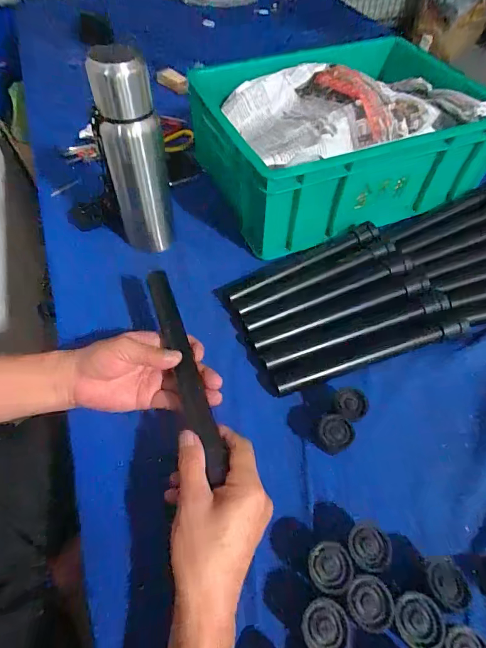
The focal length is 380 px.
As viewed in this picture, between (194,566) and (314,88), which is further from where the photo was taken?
(314,88)

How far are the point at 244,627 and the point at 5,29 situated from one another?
154.6 cm

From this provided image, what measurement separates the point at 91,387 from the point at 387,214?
481 mm

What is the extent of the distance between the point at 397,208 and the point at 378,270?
0.440 ft

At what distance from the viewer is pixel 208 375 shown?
1.247 ft

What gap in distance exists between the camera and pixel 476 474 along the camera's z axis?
38.8 cm

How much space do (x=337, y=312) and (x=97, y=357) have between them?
0.28 meters

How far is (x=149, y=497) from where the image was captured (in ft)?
1.28

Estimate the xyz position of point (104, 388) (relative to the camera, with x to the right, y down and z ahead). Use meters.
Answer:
(-0.142, 0.066, 0.386)

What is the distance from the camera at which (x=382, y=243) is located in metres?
0.53

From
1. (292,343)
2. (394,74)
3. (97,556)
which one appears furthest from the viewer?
(394,74)

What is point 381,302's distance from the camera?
0.48 meters

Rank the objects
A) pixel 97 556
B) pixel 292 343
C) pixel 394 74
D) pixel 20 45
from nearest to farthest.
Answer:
pixel 97 556
pixel 292 343
pixel 394 74
pixel 20 45

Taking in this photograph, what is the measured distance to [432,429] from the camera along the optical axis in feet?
1.35

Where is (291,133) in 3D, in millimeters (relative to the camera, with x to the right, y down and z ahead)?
(66, -260, 505)

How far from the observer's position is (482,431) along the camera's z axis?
410 mm

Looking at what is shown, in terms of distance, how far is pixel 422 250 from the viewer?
1.742 ft

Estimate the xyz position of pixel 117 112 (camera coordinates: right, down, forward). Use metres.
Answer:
(-0.131, -0.224, 0.388)

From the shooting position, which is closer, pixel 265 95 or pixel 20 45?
pixel 265 95

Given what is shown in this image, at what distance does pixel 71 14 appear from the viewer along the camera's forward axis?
1.08 meters

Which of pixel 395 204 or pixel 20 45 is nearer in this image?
pixel 395 204

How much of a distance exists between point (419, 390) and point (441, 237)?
24.8 cm

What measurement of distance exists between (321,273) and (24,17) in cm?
126.0
